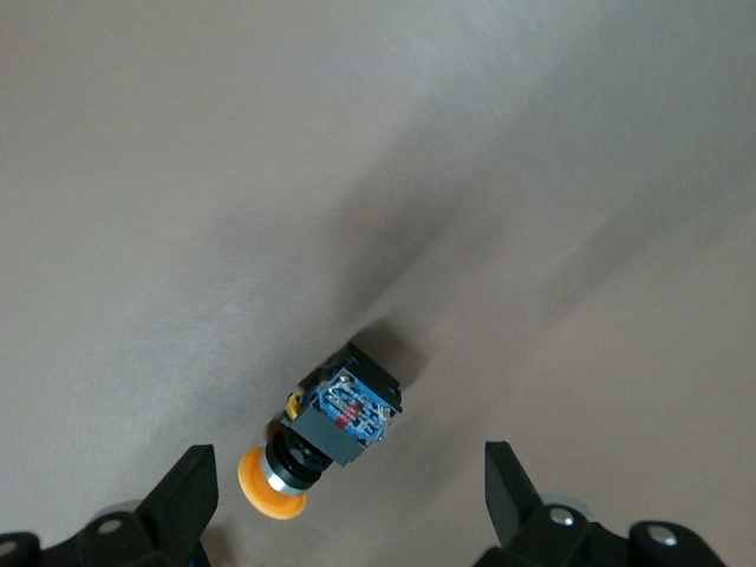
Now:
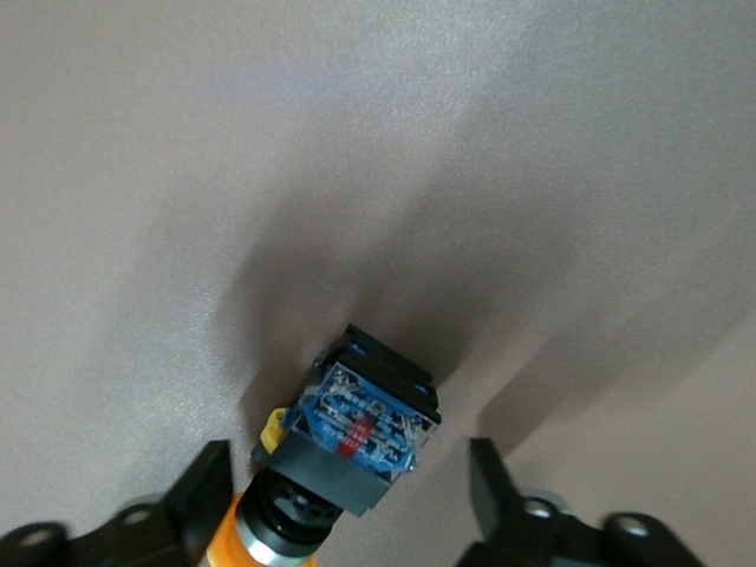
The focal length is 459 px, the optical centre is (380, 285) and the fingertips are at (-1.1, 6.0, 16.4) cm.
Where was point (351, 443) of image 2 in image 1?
[345, 419]
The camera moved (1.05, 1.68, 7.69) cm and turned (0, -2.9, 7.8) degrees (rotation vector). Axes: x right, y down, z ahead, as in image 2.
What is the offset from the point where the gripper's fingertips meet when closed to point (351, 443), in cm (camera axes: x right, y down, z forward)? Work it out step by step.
In image 1: (345, 419)
Lens distortion: small
Without the rotation = (345, 419) rotated by (0, 2.9, -7.8) degrees = (387, 421)
Disparity in x = 387 - 351 = 36 px
Pixels from centre = 387 - 380 = 7 px
Depth = (focal length * move right - pixels from centre * move ahead) / disparity = (459 * 1.05 - 7 * 7.69) / 36 = (481.95 - 53.83) / 36 = 428.12 / 36 = 11.9 cm
Right of the camera = (x - centre x) * depth / focal length = (351 - 380) * 11.9 / 459 = -0.8 cm
Down from the camera = (y - centre y) * depth / focal length = (443 - 285) * 11.9 / 459 = 4.1 cm
From the fingertips = (right, down, depth) - fingertips = (-0.8, 4.1, 11.9) - (-1.1, 6.0, 16.4) = (0.3, -1.9, -4.5) cm
Between the fingers? no
